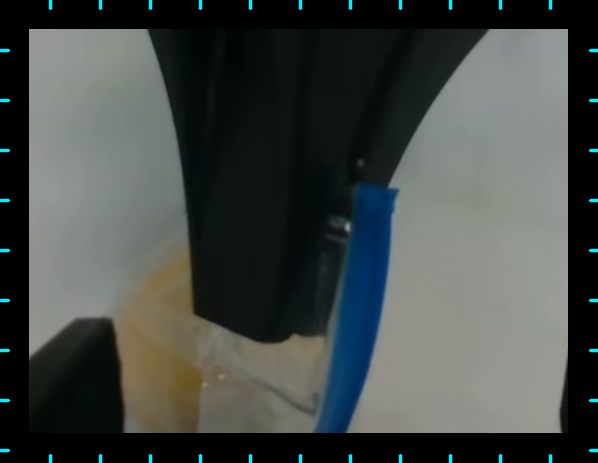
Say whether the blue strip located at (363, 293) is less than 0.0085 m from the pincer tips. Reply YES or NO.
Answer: NO
